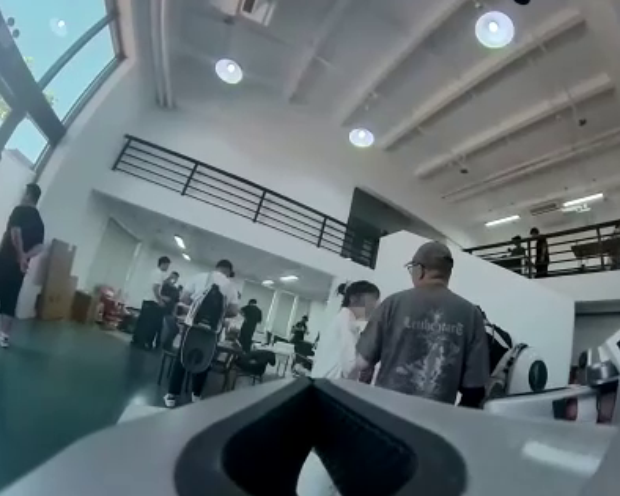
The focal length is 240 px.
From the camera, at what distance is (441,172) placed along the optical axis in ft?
20.447

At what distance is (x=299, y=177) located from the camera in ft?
17.364

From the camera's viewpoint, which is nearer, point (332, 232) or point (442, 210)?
point (332, 232)

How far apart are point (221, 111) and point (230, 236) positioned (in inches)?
115.13

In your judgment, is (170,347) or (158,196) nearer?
(170,347)

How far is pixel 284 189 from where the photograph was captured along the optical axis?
508.0 cm

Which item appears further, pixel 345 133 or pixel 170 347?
pixel 345 133

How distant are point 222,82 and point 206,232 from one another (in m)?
3.577

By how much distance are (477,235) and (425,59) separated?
6.328 meters

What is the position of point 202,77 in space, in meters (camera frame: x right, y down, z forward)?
(-2.452, -3.942, 4.586)

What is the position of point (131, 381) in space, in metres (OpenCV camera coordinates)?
(-2.052, 1.511, 2.102)

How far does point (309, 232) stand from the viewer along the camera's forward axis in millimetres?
5155

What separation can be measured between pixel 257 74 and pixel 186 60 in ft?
5.345

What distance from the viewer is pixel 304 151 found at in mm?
5439

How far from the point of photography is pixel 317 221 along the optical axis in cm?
523.3

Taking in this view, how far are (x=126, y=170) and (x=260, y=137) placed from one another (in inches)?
112.88

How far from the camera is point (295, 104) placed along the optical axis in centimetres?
549.8

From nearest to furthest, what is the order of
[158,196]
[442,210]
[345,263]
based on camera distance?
[158,196]
[345,263]
[442,210]

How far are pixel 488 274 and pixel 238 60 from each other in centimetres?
613.7

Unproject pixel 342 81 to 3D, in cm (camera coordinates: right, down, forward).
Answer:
(70.6, -367.6, 464.9)

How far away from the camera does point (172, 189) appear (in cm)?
409.4

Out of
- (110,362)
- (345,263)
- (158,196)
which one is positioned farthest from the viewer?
(345,263)

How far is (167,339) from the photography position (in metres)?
2.412
